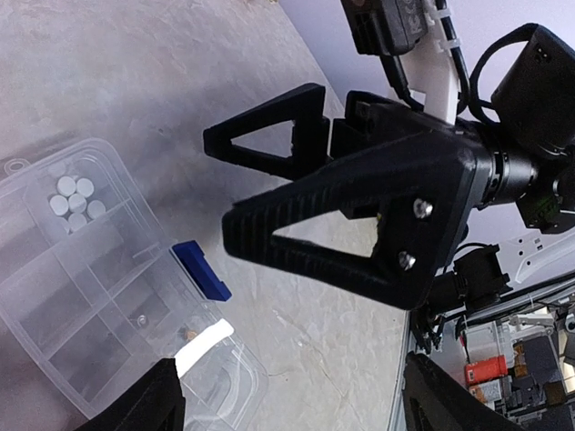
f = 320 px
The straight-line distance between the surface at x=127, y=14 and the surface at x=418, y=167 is 213 millimeters.
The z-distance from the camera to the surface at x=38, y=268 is 91 millimeters.
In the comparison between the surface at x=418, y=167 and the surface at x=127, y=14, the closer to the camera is the surface at x=418, y=167.
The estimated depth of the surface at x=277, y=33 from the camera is 422 millimeters.
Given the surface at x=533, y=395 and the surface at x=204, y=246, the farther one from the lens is the surface at x=533, y=395.
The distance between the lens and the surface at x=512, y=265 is 373 millimeters.
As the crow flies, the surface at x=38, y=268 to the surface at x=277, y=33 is 446 millimeters.
